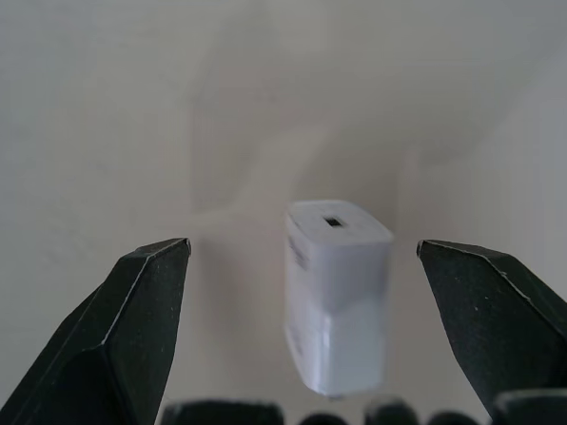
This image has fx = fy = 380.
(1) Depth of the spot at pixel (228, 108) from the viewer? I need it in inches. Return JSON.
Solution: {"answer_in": 4.4}
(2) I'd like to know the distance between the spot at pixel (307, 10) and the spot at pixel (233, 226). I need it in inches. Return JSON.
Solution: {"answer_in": 2.7}
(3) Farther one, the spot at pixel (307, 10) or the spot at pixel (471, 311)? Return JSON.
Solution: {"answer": "spot at pixel (307, 10)"}
